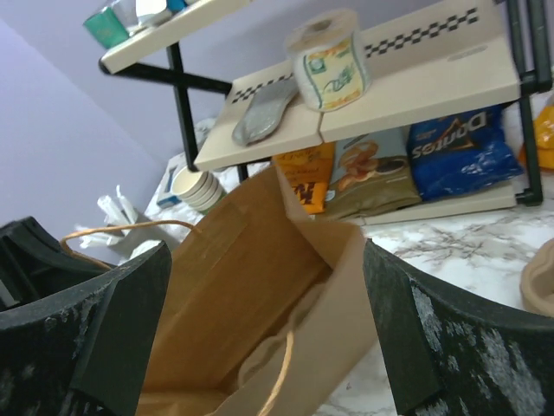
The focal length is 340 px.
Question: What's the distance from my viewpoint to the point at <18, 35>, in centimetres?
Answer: About 83.1 centimetres from the camera.

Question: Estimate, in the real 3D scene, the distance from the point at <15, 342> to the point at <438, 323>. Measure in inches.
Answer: They're about 3.5 inches apart.

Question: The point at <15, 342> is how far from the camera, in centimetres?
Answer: Roughly 6.3 centimetres.

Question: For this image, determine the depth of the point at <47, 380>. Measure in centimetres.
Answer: That's 7.1 centimetres.

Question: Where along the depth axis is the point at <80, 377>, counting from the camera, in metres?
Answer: 0.083 metres from the camera.

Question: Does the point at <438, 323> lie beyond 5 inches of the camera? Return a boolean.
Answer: false

